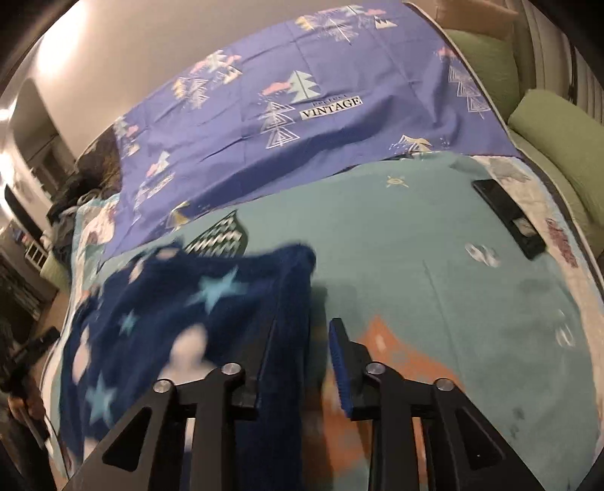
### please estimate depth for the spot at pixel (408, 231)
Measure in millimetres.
240

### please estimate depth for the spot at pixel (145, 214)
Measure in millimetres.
625

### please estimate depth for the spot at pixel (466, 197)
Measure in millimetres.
268

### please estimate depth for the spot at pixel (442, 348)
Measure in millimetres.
150

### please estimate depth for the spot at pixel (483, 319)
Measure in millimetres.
158

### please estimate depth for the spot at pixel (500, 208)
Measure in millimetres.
246

